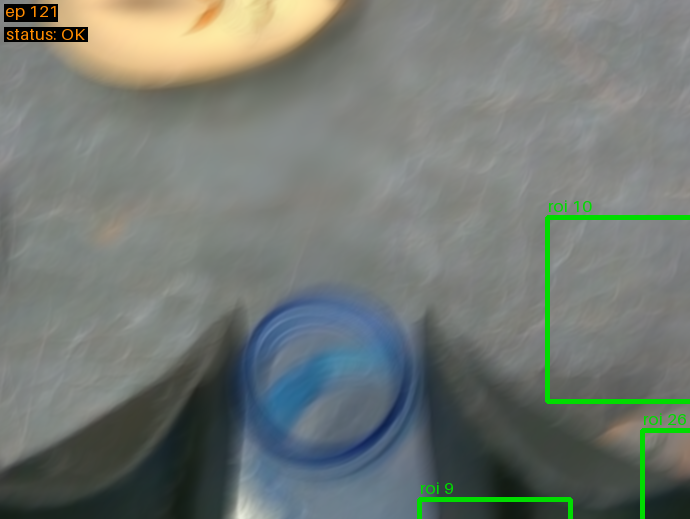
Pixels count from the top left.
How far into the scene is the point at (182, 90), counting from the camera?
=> 15.8 inches, roughly.
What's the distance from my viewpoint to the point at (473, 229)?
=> About 14.1 inches from the camera.
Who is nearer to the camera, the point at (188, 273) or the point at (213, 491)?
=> The point at (213, 491) is nearer.
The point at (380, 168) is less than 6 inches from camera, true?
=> No.
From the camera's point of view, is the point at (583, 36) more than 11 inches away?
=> Yes.
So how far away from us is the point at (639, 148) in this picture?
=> Roughly 14.5 inches.
